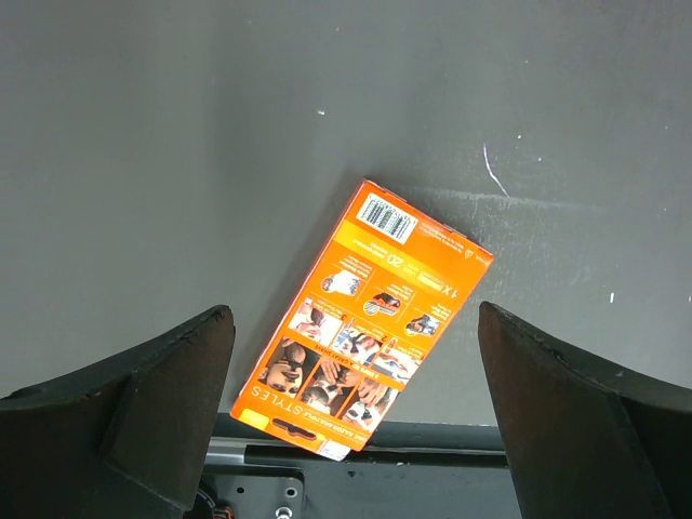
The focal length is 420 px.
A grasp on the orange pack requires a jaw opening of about 0.097 m.
